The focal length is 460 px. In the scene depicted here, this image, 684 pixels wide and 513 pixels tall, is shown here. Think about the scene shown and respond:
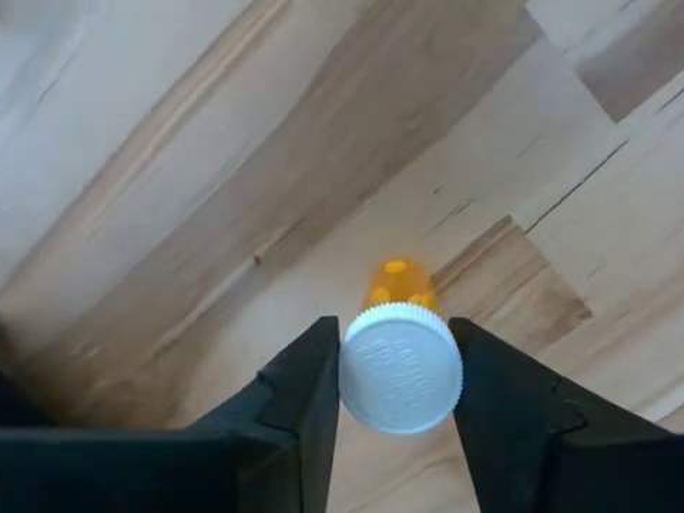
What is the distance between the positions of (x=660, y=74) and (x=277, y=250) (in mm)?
130

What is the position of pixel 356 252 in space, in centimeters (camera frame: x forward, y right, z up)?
(15.4, 0.5, 0.1)

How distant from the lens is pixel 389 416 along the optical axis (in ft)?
0.31

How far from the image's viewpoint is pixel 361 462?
0.17 m

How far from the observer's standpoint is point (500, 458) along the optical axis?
0.07 m

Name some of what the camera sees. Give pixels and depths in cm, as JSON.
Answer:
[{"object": "orange bottle", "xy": [396, 366], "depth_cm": 9.2}]

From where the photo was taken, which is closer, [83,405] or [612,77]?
[612,77]

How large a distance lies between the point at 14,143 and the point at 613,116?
19.4 cm

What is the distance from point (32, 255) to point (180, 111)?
76mm

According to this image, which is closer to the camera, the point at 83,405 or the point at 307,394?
the point at 307,394

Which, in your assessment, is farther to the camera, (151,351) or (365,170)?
(151,351)

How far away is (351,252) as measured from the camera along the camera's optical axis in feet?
0.51

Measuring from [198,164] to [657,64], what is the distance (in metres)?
0.14

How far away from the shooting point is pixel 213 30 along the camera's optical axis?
14.4cm

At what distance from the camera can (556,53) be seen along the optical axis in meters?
0.14

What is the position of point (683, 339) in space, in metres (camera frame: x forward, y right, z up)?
(0.149, 0.114, -0.028)

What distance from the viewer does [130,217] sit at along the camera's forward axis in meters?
0.16

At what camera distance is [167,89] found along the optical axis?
0.15 metres
